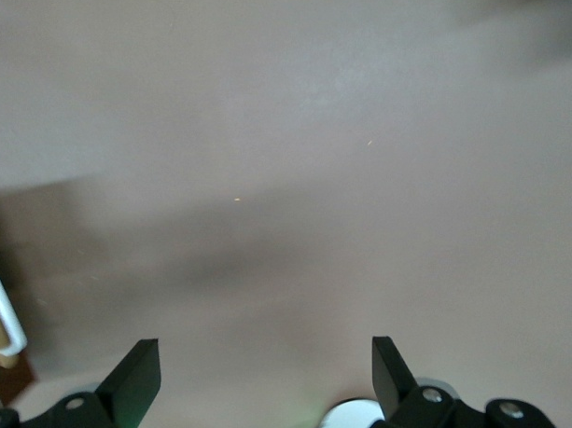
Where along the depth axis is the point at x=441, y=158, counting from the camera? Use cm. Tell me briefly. 60.7 cm from the camera.
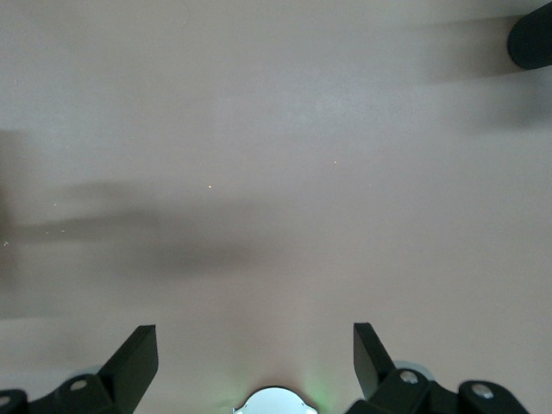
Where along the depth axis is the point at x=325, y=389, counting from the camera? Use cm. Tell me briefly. 74.1 cm from the camera.
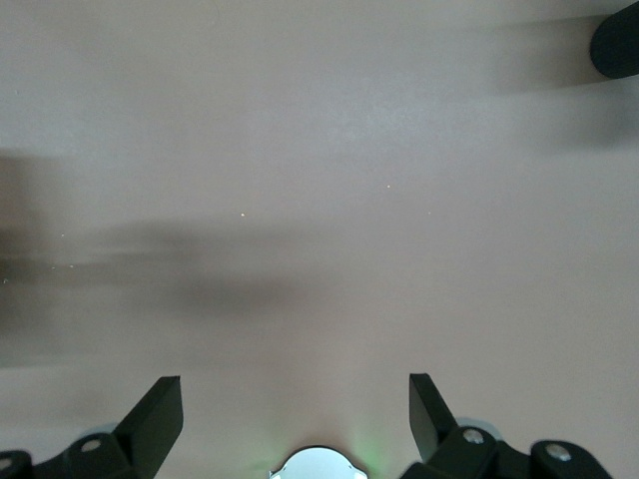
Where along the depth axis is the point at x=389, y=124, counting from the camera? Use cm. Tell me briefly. 61.9 cm from the camera.
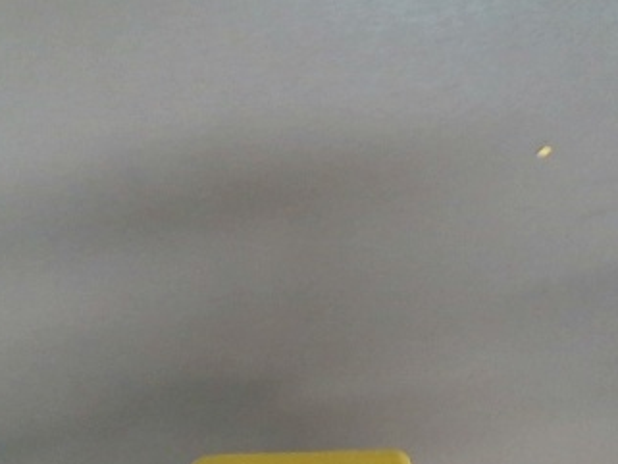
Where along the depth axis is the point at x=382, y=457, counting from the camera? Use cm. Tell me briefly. 15.9 cm from the camera.
